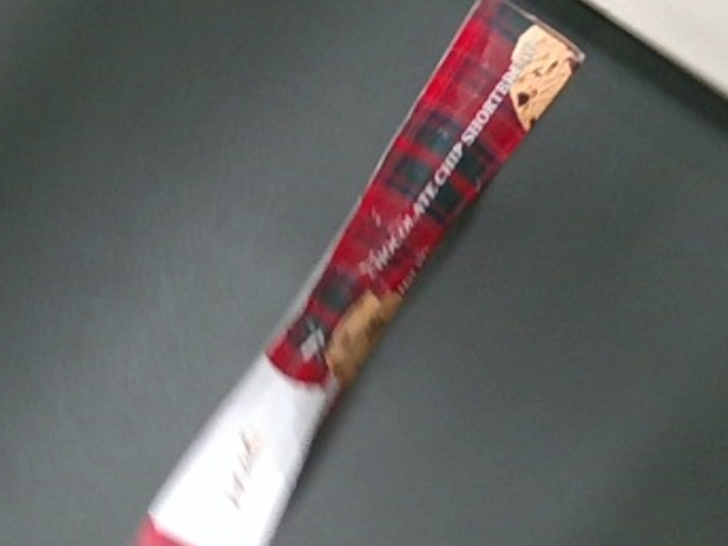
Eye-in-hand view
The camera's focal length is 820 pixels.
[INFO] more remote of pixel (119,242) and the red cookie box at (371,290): Pixel (119,242).
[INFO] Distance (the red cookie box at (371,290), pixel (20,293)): 17 cm.
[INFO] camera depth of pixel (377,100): 36 cm.
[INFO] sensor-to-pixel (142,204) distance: 36 cm.
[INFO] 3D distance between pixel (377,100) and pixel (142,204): 11 cm.
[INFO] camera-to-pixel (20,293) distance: 35 cm.
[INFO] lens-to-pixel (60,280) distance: 36 cm.
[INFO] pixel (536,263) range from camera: 37 cm.
